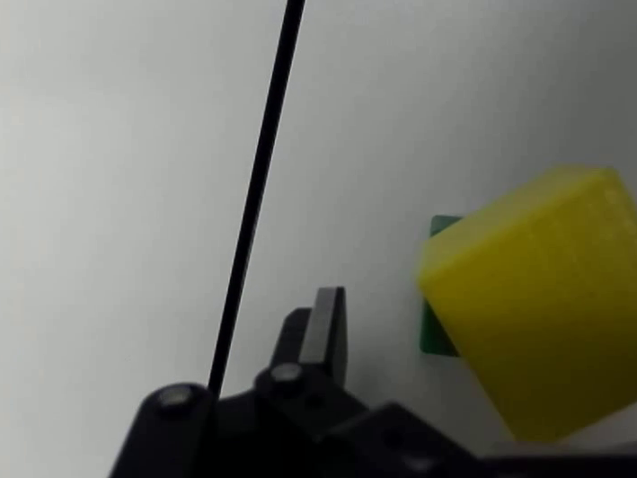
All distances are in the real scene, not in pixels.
Measured point to point, the point at (47, 375) and the point at (630, 92) are 31.4 centimetres apart.
In the comparison between the point at (376, 352) and the point at (630, 92), the closer to the camera is the point at (630, 92).
Relative to the camera, the point at (439, 359) sits at a depth of 29.0 centimetres.
Measured from the camera, the point at (113, 372) is 32.6 centimetres away.
From the lens, the point at (47, 375) is about 33.4 centimetres away.
